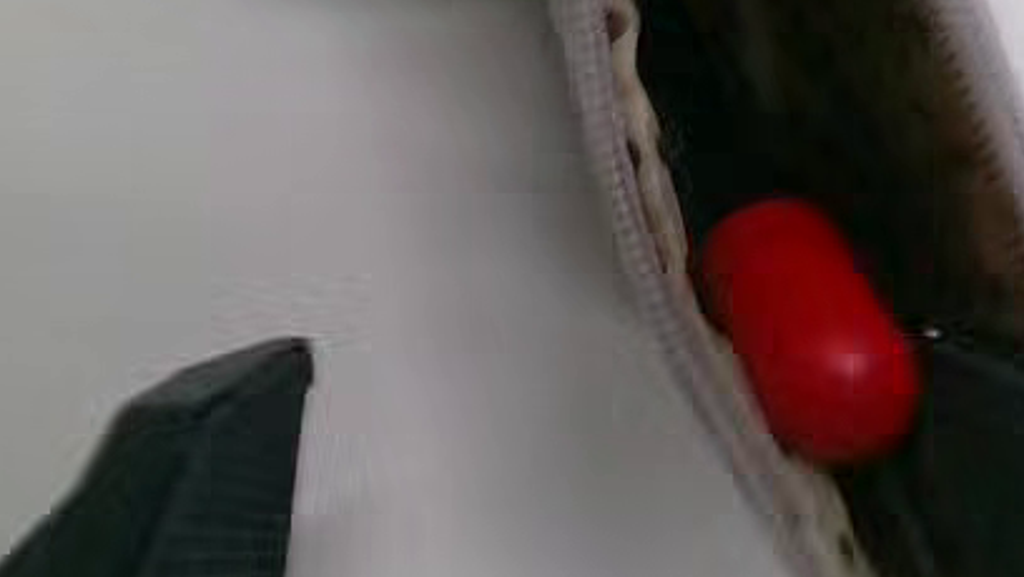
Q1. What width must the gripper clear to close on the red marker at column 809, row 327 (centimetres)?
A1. approx. 1.5 centimetres

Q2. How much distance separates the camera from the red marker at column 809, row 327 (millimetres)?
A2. approx. 97 millimetres

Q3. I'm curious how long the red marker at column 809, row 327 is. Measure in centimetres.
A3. approx. 2.9 centimetres

